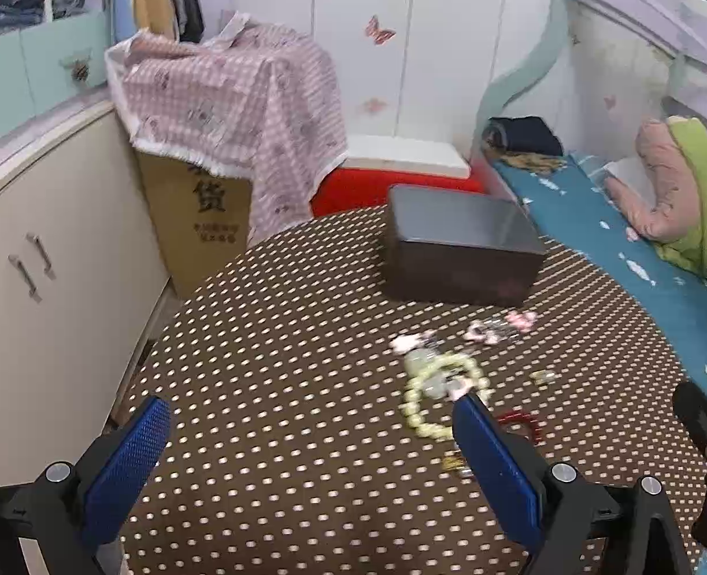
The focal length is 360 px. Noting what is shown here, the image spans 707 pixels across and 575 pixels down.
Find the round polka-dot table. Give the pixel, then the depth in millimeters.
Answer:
(314, 519), 188 millimeters

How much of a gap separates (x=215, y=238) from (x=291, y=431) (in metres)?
0.964

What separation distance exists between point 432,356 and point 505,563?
172 millimetres

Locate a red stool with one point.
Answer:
[400,183]

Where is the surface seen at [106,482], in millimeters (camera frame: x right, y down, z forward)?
(-55, 45, 58)

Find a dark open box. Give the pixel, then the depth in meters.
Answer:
[464,250], 0.289 meters

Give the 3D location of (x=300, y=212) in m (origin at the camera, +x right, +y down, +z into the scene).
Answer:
(-0.144, -0.208, 0.973)

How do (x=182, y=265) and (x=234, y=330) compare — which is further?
(x=182, y=265)

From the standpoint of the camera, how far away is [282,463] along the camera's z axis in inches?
8.39

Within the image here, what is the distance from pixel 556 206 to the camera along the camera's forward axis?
1.165m

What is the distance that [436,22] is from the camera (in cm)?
120.2

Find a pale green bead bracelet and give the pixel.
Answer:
[421,406]

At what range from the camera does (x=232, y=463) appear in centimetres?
20.8

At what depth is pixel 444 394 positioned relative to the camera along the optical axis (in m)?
0.261

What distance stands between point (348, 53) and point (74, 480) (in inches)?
64.59

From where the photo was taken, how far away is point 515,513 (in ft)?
0.217

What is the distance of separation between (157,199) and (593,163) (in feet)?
6.408

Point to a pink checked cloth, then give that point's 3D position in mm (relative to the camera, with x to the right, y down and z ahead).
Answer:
(233, 102), at (-278, -449, 745)

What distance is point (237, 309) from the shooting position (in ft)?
1.013

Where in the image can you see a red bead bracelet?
(526,420)

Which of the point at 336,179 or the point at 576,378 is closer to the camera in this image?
the point at 576,378

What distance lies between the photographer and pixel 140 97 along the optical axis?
726mm

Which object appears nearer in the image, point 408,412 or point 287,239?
point 408,412
